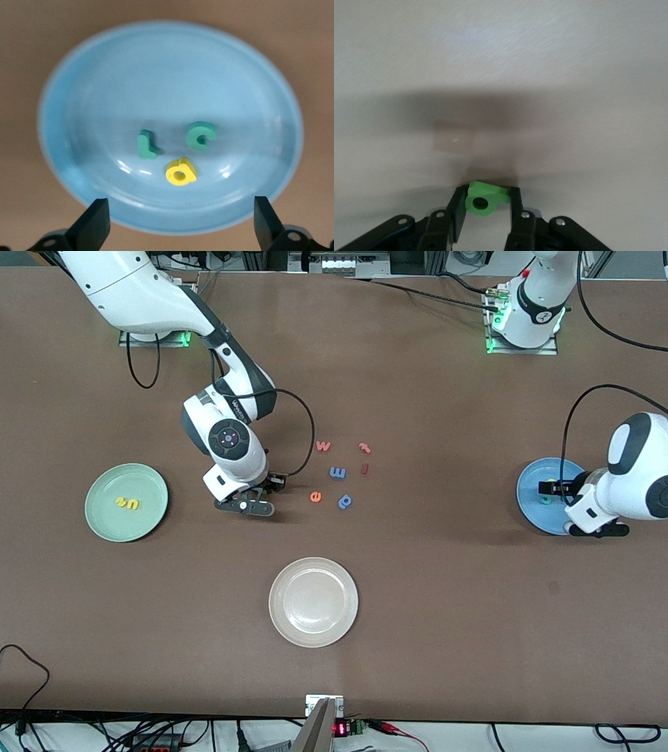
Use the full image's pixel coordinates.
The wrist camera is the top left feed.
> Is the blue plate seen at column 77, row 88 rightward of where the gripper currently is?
No
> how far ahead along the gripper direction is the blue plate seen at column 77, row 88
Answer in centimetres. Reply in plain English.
The along-axis distance from the fingertips to the blue plate seen at column 77, row 88 works out to 2.5 centimetres.
